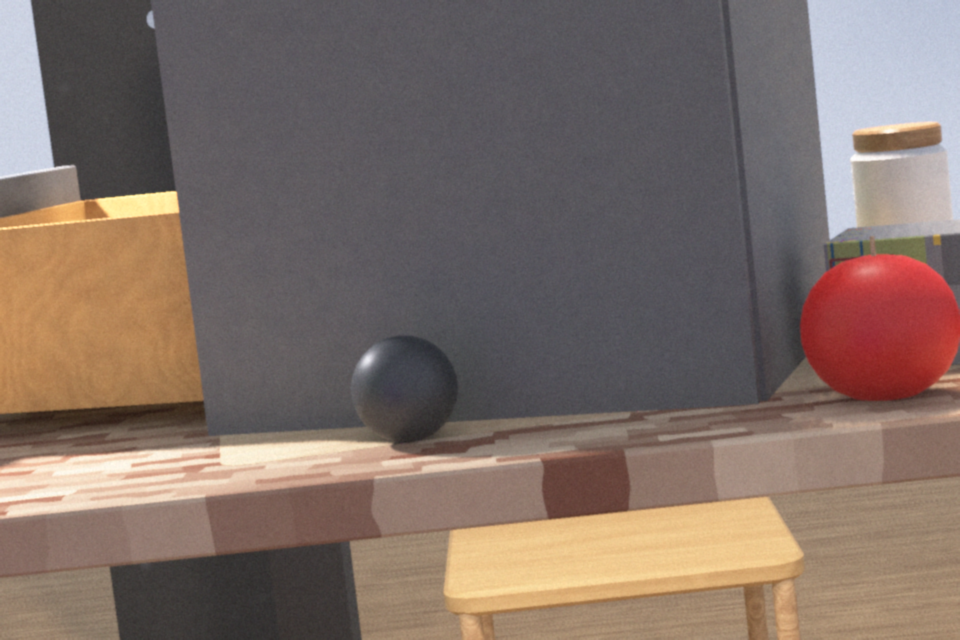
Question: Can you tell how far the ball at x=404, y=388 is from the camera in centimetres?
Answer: 107.2 centimeters

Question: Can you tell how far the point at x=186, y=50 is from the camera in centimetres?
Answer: 116.3 centimeters

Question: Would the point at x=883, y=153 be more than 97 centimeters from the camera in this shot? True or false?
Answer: True

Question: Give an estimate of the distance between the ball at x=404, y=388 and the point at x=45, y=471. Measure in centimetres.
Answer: 21.7 centimeters

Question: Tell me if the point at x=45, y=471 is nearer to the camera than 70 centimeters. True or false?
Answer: False

